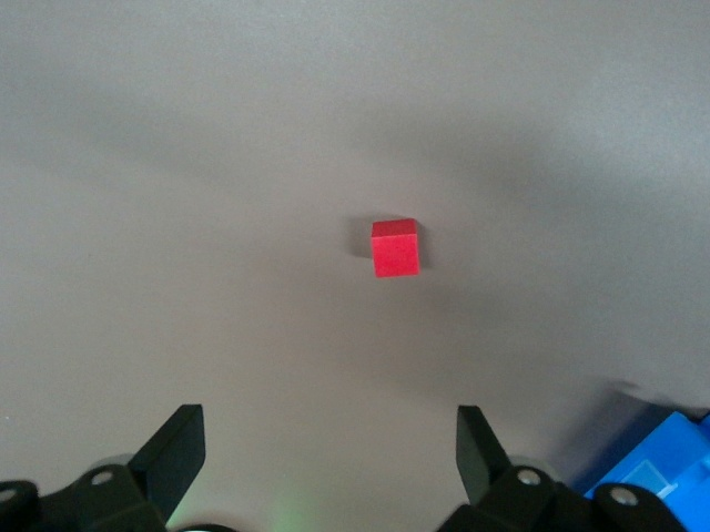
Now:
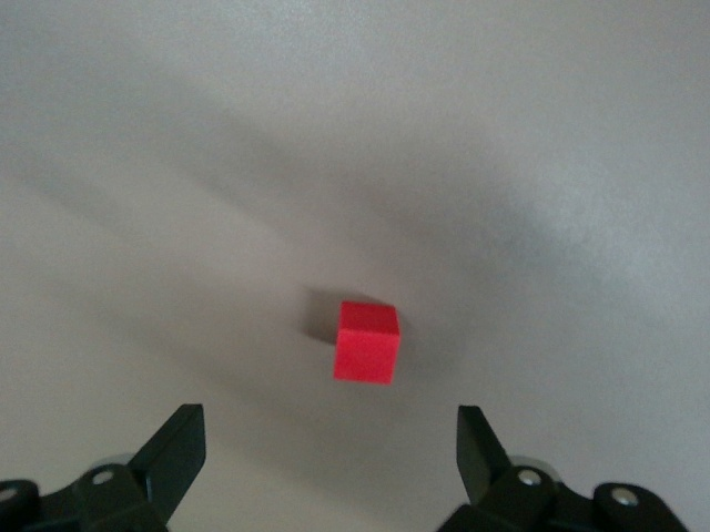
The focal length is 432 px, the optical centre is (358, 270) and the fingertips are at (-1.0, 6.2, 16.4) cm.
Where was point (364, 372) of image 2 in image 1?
[396, 268]
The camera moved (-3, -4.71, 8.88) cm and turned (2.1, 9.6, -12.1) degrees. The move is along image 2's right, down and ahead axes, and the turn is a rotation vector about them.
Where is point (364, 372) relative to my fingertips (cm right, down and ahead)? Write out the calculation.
Same point in image 1: (396, 268)
Lens distortion: small
Corrected for the turn = (396, 268) rotated by (-2.1, -9.6, 12.1) degrees = (322, 284)
Parallax in y = 284 - 372 = -88 px
Pixels from centre = 284 - 270 = 14 px
Depth = (focal length * move down - pixels from centre * move ahead) / parallax = (432 * (-4.71) - 14 * 8.88) / (-88) = (-2034.72 - 124.32) / (-88) = -2159.04 / (-88) = 24.5 cm
Right of the camera = (x - centre x) * depth / focal length = (364 - 358) * 24.5 / 432 = 0.3 cm
Down from the camera = (y - centre y) * depth / focal length = (372 - 270) * 24.5 / 432 = 5.8 cm
From the fingertips = (right, down, depth) - fingertips = (0.3, 5.8, 24.5) - (-1.0, 6.2, 16.4) = (1.3, -0.4, 8.1) cm
Between the fingers? no
